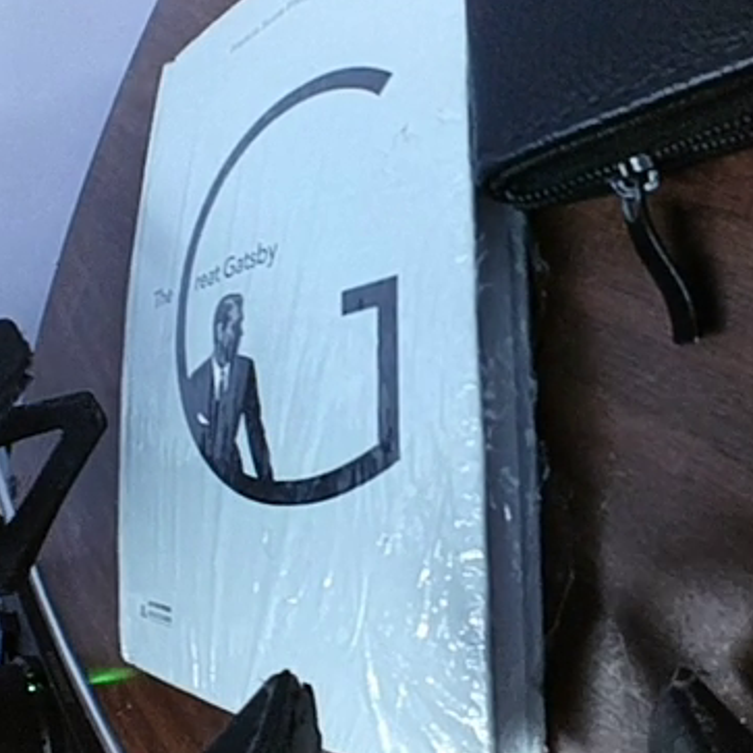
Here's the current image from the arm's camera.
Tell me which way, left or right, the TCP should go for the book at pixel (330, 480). For the book at pixel (330, 480), it's left.
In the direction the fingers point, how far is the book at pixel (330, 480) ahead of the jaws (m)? It's 0.055 metres.
